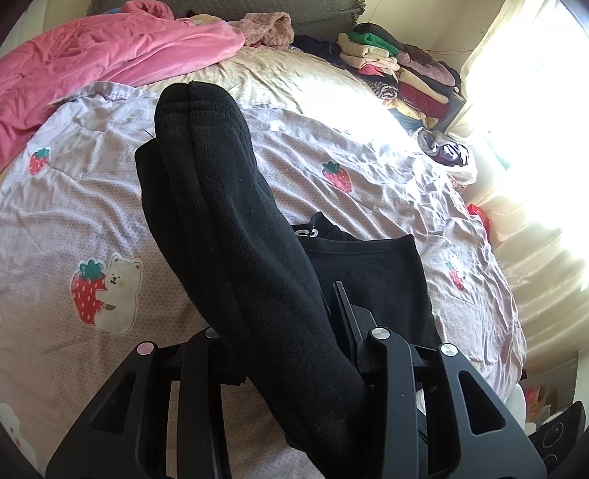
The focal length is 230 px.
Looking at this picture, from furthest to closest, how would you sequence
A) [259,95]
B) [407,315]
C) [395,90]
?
[395,90] > [259,95] > [407,315]

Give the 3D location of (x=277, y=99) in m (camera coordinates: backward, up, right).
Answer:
(-0.569, 0.389, -0.049)

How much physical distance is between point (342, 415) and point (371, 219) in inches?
13.93

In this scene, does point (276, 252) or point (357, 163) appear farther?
point (357, 163)

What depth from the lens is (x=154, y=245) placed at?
0.230 metres

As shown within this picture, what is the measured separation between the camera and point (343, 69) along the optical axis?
1.181 meters

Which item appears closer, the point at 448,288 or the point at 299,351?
the point at 299,351

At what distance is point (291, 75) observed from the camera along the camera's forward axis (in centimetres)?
76.2

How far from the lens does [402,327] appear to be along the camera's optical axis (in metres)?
0.253

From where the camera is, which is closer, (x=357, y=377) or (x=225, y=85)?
(x=357, y=377)

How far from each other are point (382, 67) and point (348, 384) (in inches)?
68.48

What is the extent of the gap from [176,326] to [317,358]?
18.5 centimetres

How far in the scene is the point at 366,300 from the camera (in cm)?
25.6

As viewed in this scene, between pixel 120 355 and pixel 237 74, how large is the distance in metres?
0.816

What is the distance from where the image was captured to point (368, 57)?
1.149 meters

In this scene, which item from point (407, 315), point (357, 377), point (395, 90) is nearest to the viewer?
point (357, 377)

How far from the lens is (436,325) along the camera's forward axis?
0.973ft

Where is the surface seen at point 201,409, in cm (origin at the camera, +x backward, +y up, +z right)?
(-4.4, -4.3, -2.3)

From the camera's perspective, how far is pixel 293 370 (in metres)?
0.060

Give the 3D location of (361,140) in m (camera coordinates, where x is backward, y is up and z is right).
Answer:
(-0.539, 0.251, 0.170)

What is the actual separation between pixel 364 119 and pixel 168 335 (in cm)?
78.2

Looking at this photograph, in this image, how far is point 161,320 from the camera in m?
0.190
